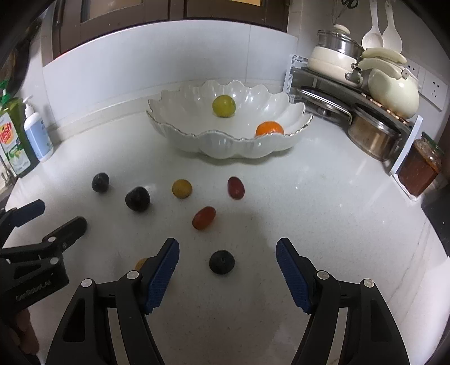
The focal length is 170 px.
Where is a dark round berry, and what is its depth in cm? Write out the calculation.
Position in the image: (222, 261)
Edge pixels: (213, 253), (230, 271)
Apparent span = √((230 − 213)² + (271 − 253)²) = 25 px
Real span ≈ 2.1 cm
Distance from the camera = focal length × real span ÷ apparent span = 170 × 2.1 ÷ 25 = 14.3 cm
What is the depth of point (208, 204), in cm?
19.5
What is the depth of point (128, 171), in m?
0.228
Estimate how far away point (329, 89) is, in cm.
48.6
